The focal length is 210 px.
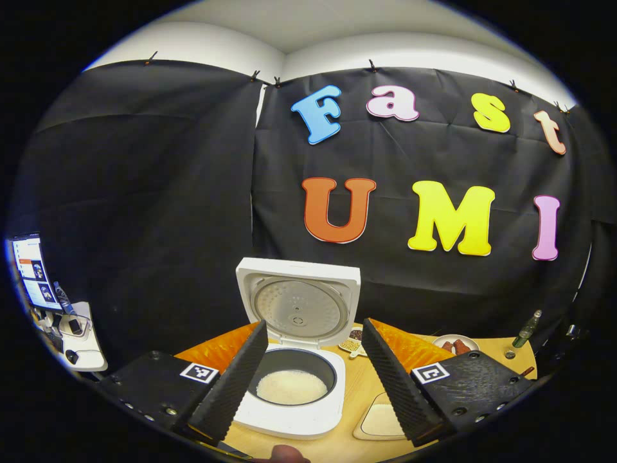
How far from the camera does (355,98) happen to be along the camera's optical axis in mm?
711

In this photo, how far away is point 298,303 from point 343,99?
3.036 ft

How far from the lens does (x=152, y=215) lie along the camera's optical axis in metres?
0.63

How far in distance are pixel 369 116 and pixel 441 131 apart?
0.30m

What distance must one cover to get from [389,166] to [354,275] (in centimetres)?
58.1

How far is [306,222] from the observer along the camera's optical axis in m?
0.88

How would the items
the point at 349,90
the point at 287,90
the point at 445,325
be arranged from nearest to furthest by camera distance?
the point at 445,325 < the point at 349,90 < the point at 287,90

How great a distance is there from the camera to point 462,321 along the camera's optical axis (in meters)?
0.59

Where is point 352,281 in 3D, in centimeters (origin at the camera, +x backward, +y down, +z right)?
(-31.8, 9.3, 7.1)

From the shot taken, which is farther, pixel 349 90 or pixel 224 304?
pixel 224 304

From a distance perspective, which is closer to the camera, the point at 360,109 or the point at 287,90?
the point at 360,109

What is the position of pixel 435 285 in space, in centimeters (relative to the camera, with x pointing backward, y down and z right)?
(-65.1, 23.5, 48.3)

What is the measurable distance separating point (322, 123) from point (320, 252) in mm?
657

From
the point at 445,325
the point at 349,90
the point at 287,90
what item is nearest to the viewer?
the point at 445,325

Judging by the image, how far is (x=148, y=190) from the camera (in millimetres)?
607

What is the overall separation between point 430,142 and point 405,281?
0.63m

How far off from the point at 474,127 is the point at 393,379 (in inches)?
36.48

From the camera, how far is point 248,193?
0.93 m

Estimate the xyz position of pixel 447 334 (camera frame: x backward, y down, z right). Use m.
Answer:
(-0.618, 0.500, 0.584)

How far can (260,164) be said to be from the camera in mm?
927

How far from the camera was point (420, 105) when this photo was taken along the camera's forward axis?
59.5 centimetres

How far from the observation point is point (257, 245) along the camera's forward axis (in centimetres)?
98.0
